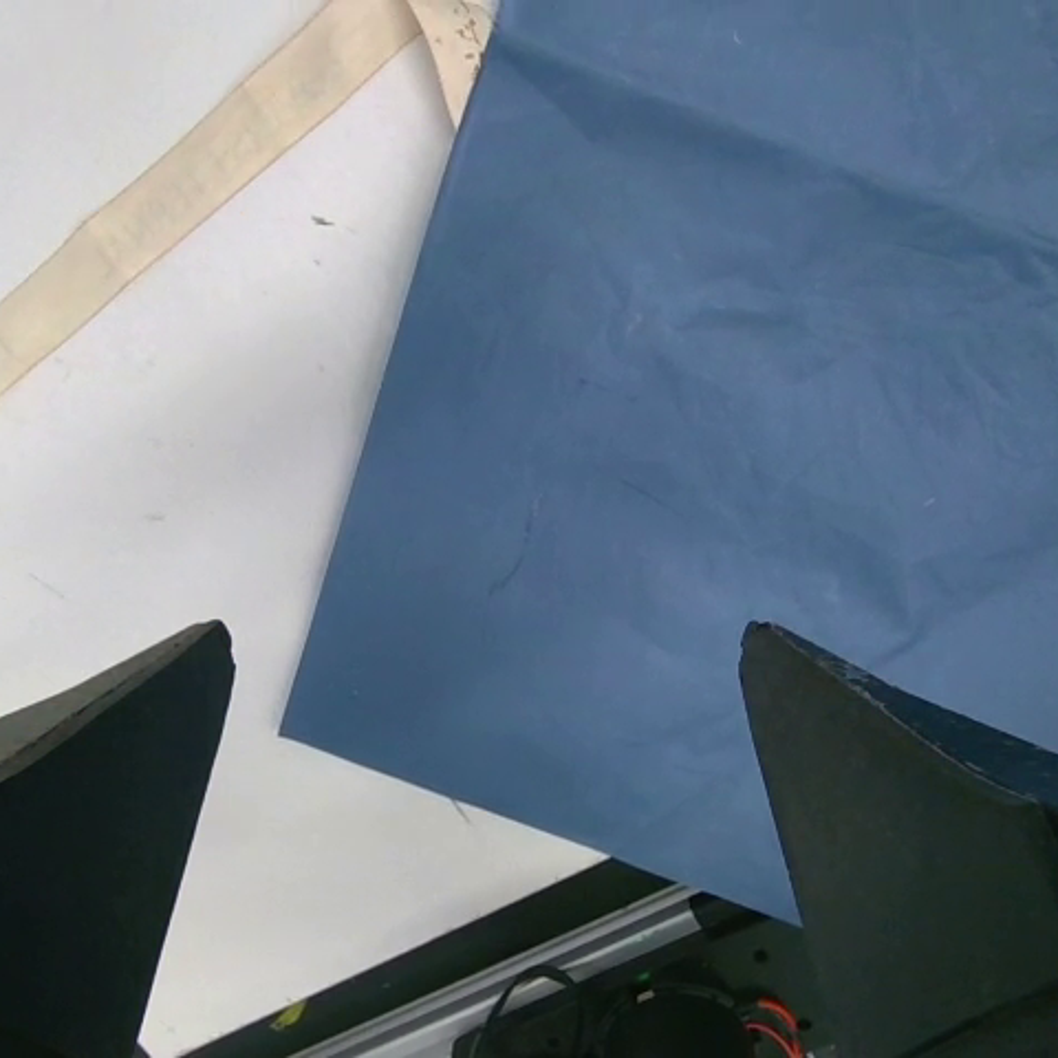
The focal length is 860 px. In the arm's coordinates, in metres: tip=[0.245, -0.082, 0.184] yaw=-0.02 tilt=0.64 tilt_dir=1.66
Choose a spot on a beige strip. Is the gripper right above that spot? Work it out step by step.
Beige strip: pixel (351, 38)
Where the gripper would land: (538, 488)
Offset right in the picture ≈ -0.061 m
Offset up in the picture ≈ 0.146 m
Picture right, in the arm's axes = (cos(yaw), sin(yaw)) = (cos(-0.02), sin(-0.02)) = (1.000, -0.020)
Picture up, in the arm's axes = (-sin(yaw), cos(yaw)) = (0.020, 1.000)
Move = offset right × picture right + offset up × picture up = -0.061 × (1.000, -0.020) + 0.146 × (0.020, 1.000) = (-0.058, 0.147) m
Target = tip + move = (0.245, -0.082) + (-0.058, 0.147) = (0.187, 0.065) m
Length of the move = √((-0.058)² + 0.147²) = 0.158 m
Lined up (within 0.02 m)? 0.158 ≥ 0.02, so no
